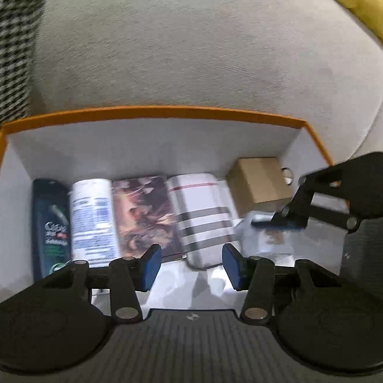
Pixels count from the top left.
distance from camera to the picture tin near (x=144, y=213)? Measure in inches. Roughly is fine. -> Estimated at 8 in.
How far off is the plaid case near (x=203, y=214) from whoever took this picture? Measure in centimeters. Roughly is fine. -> 22 cm, roughly.
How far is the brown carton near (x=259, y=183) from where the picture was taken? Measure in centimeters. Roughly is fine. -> It's roughly 23 cm from the lens.
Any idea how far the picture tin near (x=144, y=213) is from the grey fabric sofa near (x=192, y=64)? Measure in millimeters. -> Roughly 149 mm.
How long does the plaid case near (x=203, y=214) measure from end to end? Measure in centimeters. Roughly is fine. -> About 10 cm, I think.
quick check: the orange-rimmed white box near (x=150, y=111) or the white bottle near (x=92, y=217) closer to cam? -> The orange-rimmed white box is nearer.
